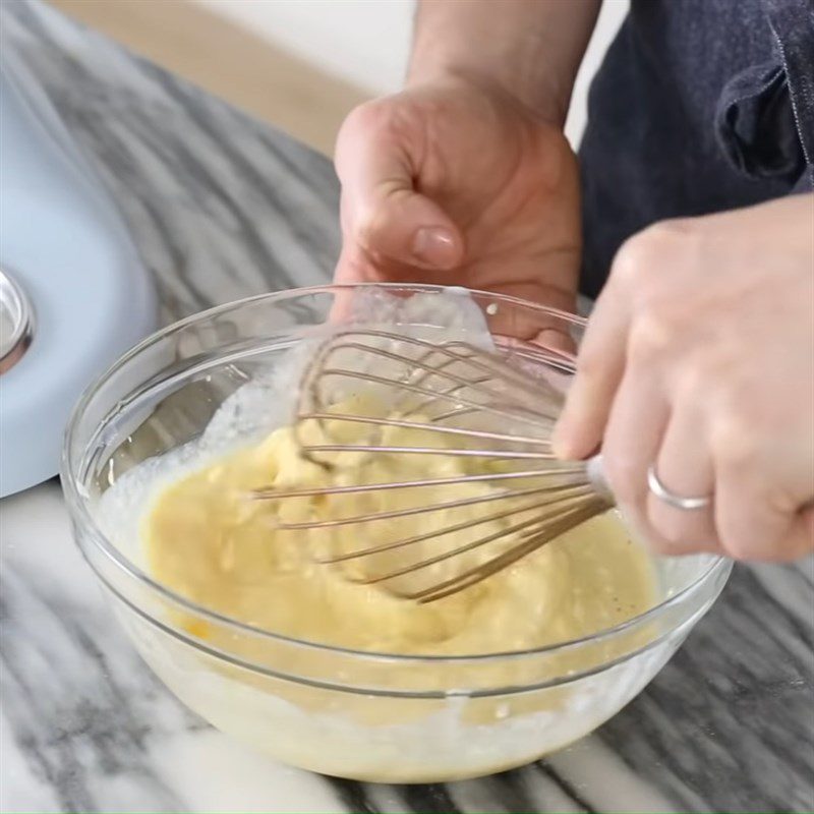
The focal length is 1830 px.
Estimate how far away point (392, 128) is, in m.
0.800
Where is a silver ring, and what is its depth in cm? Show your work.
Location: (672, 497)
Endpoints: (647, 480), (705, 508)
Apparent span = √((705 - 647)² + (508 - 480)²) = 64 px
Real span ≈ 2.0 cm
Depth = focal length × real span / apparent span = 1830 × 2.0 / 64 = 57.2 cm
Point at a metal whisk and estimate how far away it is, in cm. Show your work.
Location: (451, 426)
Endpoints: (298, 405), (600, 512)
Apparent span = √((600 - 298)² + (512 - 405)²) = 320 px
Real span ≈ 12.3 cm
Depth = focal length × real span / apparent span = 1830 × 12.3 / 320 = 70.3 cm
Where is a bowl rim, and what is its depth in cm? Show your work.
Location: (264, 633)
Endpoints: (65, 429), (686, 597)
Apparent span = √((686 - 65)² + (597 - 429)²) = 643 px
Real span ≈ 21.5 cm
Depth = focal length × real span / apparent span = 1830 × 21.5 / 643 = 61.2 cm
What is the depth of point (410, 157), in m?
0.803
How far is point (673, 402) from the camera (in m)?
0.553
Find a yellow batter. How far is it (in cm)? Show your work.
Location: (375, 618)
Endpoints: (148, 516), (652, 593)
Apparent span = √((652 - 148)² + (593 - 516)²) = 510 px
Real span ≈ 18.5 cm
Depth = focal length × real span / apparent span = 1830 × 18.5 / 510 = 66.4 cm
